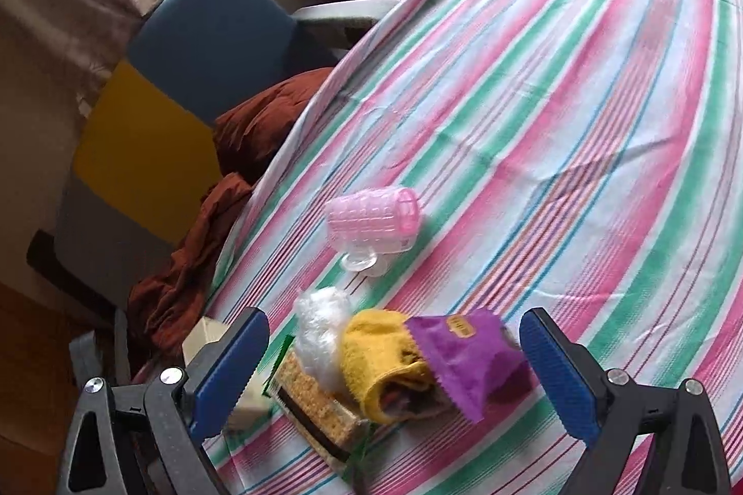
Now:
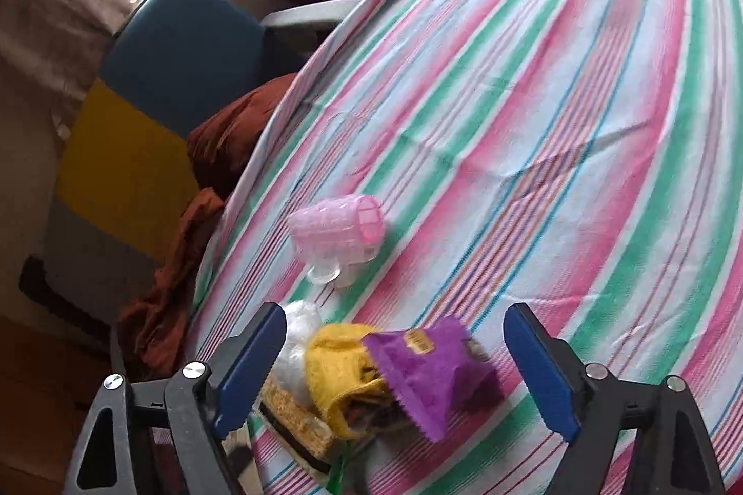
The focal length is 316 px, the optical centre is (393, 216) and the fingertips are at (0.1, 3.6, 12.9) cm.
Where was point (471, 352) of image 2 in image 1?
[508, 340]
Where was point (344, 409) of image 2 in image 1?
[381, 391]
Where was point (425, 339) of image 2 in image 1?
[467, 325]
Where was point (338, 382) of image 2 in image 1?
[379, 363]
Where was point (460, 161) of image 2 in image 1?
[498, 161]
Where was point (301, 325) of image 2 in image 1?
[333, 310]
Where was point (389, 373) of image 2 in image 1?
[431, 355]
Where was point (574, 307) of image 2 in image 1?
[601, 304]
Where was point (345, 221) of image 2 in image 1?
[386, 211]
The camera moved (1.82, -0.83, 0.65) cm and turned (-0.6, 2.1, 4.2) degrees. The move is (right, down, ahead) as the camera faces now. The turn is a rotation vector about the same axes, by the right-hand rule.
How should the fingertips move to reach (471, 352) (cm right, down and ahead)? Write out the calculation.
In image 1: (508, 340)
Lens distortion: too large to triangulate
Estimated depth ≈ 12.9 cm
Right of the camera ≈ 3.5 cm
Down from the camera ≈ 6.1 cm
From the fingertips = (right, down, depth) - fingertips = (3.5, 6.1, 12.9) - (0.1, 3.6, 12.9) = (3.4, 2.5, 0.0) cm
Between the fingers? no
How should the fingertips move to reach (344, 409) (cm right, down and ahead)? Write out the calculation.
In image 1: (381, 391)
Lens distortion: too large to triangulate
Estimated depth ≈ 12.5 cm
Right of the camera ≈ -2.2 cm
Down from the camera ≈ 8.9 cm
From the fingertips = (right, down, depth) - fingertips = (-2.2, 8.9, 12.5) - (0.1, 3.6, 12.9) = (-2.3, 5.3, -0.4) cm
Between the fingers? no
